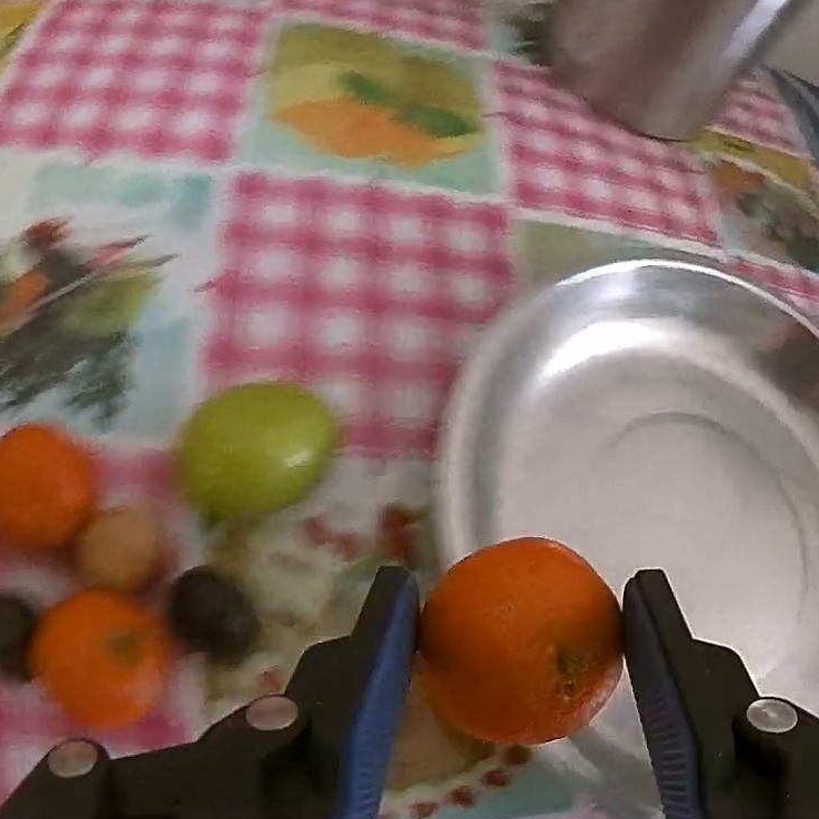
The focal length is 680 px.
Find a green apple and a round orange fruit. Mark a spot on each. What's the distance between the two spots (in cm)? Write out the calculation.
Green apple: pixel (256, 448), depth ≈ 17.7 cm
Round orange fruit: pixel (97, 654), depth ≈ 13.5 cm
Gap in the image plane ≈ 5.8 cm
Depth gap = 17.7 - 13.5 = 4.2 cm
Straight-line distance = sqrt(gap in the image plane^2 + depth gap^2) = sqrt(5.8^2 + 4.2^2) = 7.2 cm
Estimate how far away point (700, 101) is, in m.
0.36
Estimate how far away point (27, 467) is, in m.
0.15
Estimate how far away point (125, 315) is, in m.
0.21
